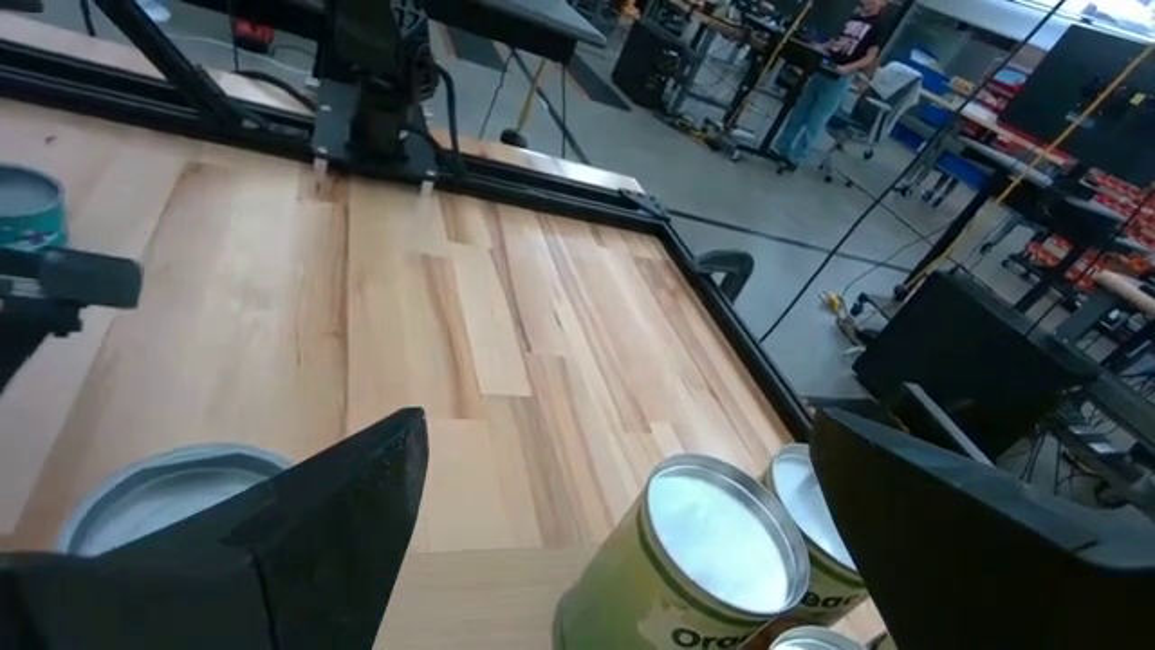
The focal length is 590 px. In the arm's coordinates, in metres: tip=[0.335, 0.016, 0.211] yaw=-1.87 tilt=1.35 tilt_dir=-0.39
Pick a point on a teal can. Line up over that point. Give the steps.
Teal can: pixel (33, 228)
Going straight down, the gripper lands: below the picture
Error right in the picture ≈ -0.303 m
Error up in the picture ≈ 0.258 m
Picture right, in the arm's axes = (cos(yaw), sin(yaw)) = (cos(-1.87), sin(-1.87)) = (-0.295, -0.956)
Picture up, in the arm's axes = (-sin(yaw), cos(yaw)) = (0.956, -0.295)
Move = error right × picture right + error up × picture up = -0.303 × (-0.295, -0.956) + 0.258 × (0.956, -0.295) = (0.336, 0.214) m
New position = tip + move = (0.335, 0.016) + (0.336, 0.214) = (0.671, 0.230) m
Length of the move = √(0.336² + 0.214²) = 0.398 m
Lined up before the move (within 0.02 m)? 0.398 ≥ 0.02, so no
